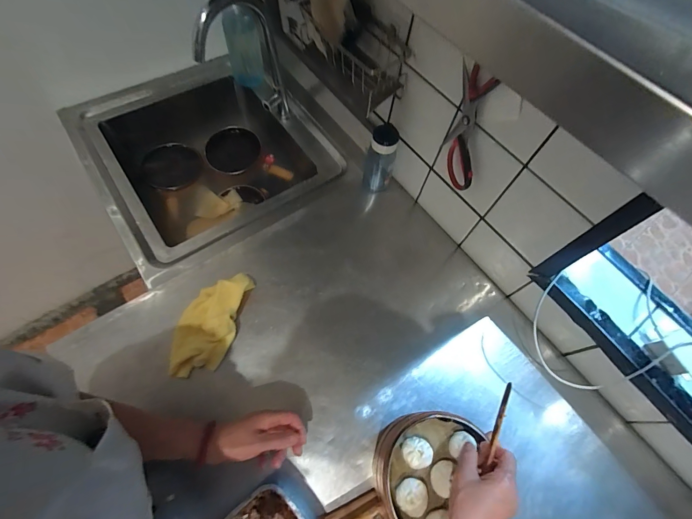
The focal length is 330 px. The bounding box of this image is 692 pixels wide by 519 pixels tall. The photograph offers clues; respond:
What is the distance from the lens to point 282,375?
24.14 inches

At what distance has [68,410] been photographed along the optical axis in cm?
31.3

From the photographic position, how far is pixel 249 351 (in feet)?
2.06

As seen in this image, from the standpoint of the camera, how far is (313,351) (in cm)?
64.2

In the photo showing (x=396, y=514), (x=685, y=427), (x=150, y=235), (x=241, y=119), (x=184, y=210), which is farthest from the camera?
(x=241, y=119)

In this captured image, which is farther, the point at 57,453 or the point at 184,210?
the point at 184,210

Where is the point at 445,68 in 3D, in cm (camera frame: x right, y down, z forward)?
(17.6, -33.7, 58.0)

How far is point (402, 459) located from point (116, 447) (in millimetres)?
368

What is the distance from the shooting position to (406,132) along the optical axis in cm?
71.7

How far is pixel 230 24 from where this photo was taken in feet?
2.71

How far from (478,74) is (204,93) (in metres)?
0.80

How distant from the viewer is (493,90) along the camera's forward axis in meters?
0.48

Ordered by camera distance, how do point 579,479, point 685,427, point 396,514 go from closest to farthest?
point 396,514, point 685,427, point 579,479

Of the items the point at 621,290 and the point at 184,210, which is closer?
the point at 621,290

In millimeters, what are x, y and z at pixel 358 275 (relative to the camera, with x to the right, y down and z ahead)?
(27, 35, 708)

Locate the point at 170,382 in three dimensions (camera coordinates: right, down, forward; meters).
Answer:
(-0.311, 0.217, 0.581)

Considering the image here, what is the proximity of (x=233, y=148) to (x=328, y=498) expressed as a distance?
37.80 inches

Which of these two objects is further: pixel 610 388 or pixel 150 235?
pixel 150 235

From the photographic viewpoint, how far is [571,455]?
0.58 m

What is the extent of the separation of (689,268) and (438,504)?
2.13 m

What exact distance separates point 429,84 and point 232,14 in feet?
1.76

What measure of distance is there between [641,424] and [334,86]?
2.891 feet

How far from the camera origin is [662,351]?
0.53 meters
